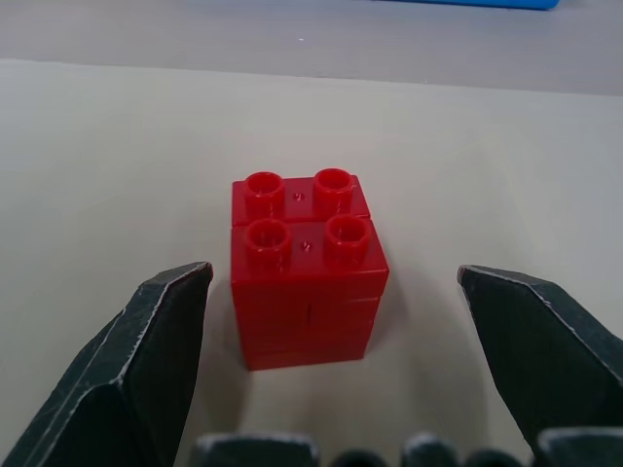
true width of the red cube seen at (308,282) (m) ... 0.033
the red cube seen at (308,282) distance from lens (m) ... 0.081
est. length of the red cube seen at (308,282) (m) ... 0.048
